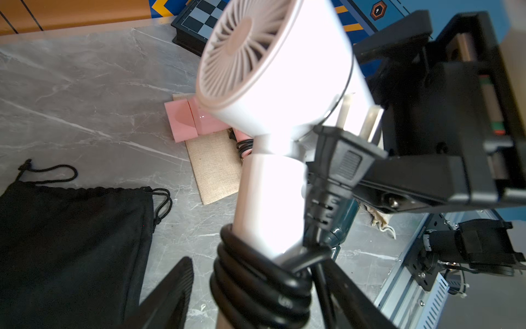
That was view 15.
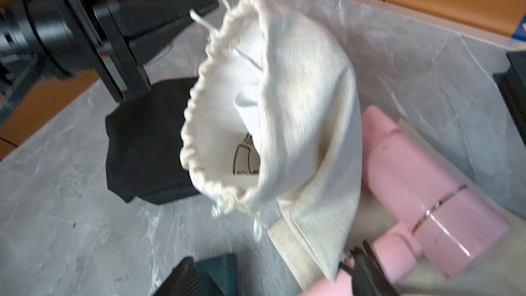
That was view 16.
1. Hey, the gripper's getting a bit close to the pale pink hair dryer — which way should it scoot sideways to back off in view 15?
Right
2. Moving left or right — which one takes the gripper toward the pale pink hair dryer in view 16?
Right
